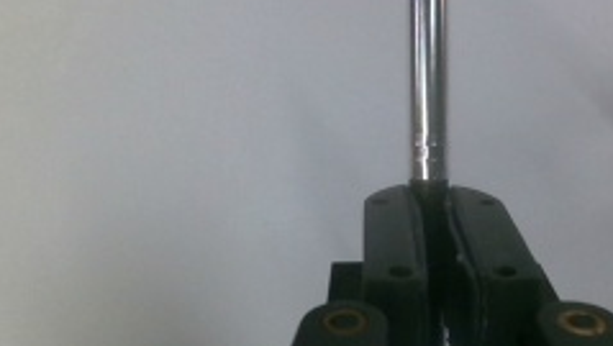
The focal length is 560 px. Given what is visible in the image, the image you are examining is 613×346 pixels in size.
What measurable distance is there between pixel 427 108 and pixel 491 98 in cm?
10.1

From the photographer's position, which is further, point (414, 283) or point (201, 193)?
point (201, 193)

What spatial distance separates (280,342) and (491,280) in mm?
109

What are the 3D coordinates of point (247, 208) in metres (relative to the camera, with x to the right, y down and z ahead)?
(-0.019, 0.012, 0.186)

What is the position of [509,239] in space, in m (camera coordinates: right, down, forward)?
(0.030, 0.010, 0.080)

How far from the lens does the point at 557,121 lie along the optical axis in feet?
0.592

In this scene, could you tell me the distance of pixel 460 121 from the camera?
18.6 cm

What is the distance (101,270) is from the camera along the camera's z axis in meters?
0.186

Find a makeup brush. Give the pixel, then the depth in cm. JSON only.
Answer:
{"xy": [427, 34], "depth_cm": 9.5}

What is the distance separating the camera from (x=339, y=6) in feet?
0.697

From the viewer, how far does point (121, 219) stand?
19.2 cm

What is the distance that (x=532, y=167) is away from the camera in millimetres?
175

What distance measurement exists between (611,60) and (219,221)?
5.77 inches

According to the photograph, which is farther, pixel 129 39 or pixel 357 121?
pixel 129 39

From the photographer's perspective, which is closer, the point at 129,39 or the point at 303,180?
the point at 303,180

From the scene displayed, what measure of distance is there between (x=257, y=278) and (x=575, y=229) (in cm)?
10.1

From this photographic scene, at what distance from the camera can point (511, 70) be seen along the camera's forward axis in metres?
0.191

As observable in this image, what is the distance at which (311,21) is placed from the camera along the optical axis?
21.2 centimetres
